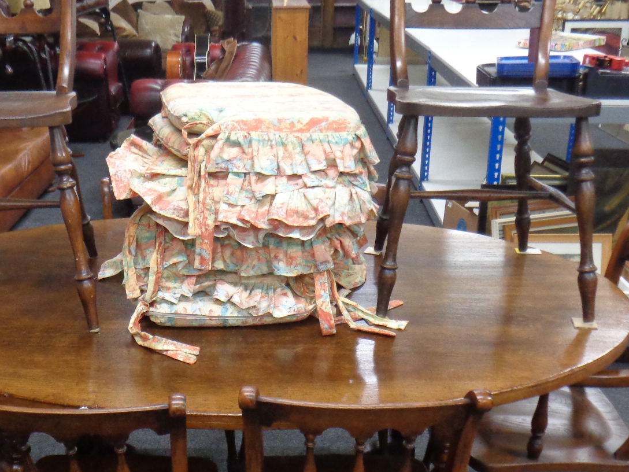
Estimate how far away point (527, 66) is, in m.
3.193
